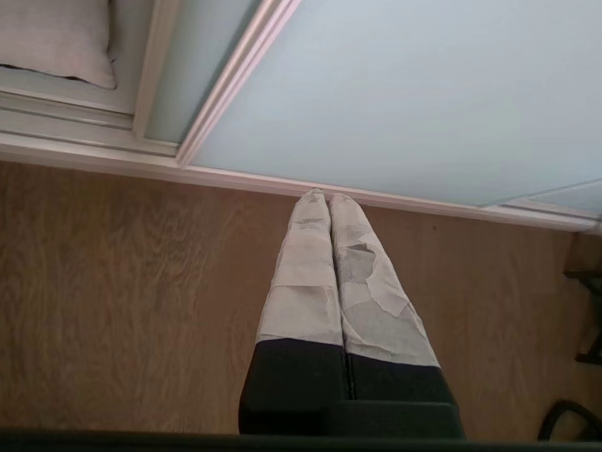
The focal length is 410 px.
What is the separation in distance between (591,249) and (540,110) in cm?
118.8

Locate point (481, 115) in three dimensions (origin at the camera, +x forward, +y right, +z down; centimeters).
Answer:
(55.3, 24.4, -15.0)

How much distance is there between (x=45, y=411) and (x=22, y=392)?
2.11 inches

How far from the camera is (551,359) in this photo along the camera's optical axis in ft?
4.312

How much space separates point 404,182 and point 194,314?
1.767 ft

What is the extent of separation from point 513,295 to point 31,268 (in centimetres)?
129.1

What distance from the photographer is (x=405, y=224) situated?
3.742 ft

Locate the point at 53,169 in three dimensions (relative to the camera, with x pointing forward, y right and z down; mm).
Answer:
(770, -482, -109)

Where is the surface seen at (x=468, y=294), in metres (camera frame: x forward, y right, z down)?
(1.201, 0.491, 0.200)

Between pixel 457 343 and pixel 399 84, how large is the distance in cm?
90.6

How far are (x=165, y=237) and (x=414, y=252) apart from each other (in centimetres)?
67.6

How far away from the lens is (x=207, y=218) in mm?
895

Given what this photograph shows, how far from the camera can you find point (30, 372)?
2.318 ft

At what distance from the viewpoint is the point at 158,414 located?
798 millimetres

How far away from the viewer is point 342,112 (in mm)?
567

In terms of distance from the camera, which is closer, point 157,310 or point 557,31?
point 557,31

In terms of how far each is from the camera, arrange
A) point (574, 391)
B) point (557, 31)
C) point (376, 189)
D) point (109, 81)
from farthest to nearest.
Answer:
1. point (574, 391)
2. point (376, 189)
3. point (109, 81)
4. point (557, 31)

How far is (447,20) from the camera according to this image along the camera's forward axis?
372 mm

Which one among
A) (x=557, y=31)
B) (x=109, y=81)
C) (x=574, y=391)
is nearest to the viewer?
(x=557, y=31)

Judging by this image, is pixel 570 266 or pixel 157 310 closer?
pixel 157 310

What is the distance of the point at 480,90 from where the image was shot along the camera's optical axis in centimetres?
48.9

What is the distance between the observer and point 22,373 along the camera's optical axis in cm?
70.0

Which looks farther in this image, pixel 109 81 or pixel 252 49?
pixel 109 81
